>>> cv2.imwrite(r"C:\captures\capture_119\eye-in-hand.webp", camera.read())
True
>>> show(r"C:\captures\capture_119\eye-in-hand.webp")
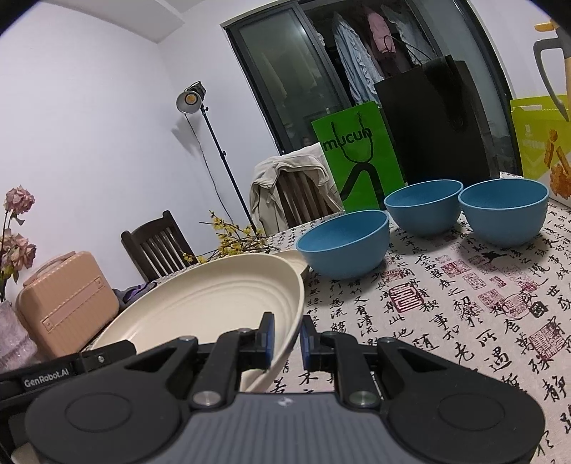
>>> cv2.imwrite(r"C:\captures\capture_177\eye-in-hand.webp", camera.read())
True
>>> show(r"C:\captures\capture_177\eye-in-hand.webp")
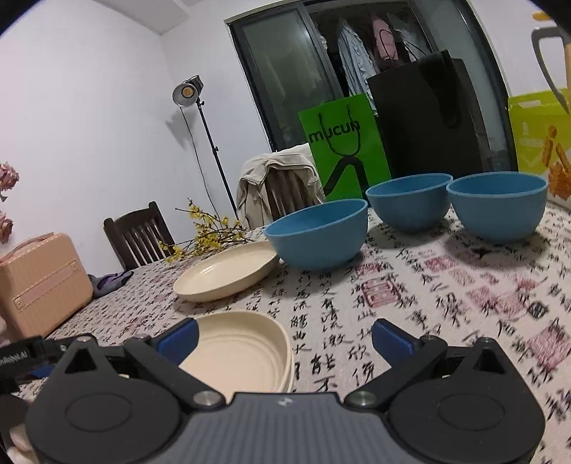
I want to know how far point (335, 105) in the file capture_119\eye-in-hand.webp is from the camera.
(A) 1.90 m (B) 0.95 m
A
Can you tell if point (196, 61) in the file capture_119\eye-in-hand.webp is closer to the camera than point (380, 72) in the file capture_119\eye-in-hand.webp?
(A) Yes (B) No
A
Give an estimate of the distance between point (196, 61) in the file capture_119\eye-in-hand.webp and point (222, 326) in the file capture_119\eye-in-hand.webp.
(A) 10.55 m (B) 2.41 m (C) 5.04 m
B
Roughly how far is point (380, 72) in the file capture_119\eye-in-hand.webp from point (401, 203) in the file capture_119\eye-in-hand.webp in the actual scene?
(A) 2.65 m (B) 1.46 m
A
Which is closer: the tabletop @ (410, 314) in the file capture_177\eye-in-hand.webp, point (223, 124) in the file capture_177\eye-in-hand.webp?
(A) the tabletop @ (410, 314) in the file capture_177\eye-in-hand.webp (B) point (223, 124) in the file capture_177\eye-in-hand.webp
A
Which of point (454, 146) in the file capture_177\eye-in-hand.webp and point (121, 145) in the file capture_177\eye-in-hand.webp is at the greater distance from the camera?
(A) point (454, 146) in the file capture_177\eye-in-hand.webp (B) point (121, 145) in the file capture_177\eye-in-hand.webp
B
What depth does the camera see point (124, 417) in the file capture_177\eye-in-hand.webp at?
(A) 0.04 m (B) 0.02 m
A
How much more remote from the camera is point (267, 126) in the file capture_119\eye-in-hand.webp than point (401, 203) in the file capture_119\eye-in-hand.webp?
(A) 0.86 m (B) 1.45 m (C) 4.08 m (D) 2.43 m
B
